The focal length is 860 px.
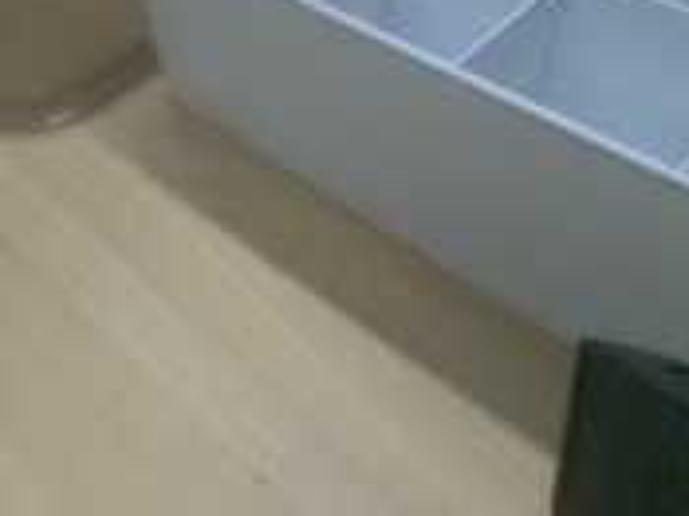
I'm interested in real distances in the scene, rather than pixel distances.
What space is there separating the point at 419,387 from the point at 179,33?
0.131 m

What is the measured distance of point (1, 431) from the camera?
22.5cm

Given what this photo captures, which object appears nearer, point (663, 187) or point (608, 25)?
point (663, 187)

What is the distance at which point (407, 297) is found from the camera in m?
0.256

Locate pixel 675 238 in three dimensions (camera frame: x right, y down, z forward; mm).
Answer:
(64, -3, 188)

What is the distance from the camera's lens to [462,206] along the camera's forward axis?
23.0cm

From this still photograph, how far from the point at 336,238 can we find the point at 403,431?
0.224 ft

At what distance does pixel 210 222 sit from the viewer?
0.898 feet

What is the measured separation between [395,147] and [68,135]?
0.427ft

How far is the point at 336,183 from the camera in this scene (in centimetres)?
26.6

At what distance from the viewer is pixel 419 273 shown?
0.262m

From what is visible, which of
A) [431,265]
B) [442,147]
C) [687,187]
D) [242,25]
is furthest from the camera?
[431,265]

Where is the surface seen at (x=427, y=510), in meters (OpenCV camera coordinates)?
(0.020, 0.063, 0.216)

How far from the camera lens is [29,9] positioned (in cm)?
34.2

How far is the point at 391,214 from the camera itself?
0.255 metres

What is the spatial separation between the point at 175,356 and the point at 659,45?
0.159 metres

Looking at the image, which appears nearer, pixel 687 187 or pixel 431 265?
pixel 687 187

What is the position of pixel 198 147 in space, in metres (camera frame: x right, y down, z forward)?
(-0.050, -0.038, 0.295)

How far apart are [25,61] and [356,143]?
0.510ft

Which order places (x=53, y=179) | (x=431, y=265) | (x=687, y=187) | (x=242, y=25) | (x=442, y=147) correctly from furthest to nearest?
(x=53, y=179) → (x=431, y=265) → (x=242, y=25) → (x=442, y=147) → (x=687, y=187)

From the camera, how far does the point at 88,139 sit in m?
0.297

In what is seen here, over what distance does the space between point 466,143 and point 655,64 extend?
3.31 inches

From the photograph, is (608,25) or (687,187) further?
(608,25)
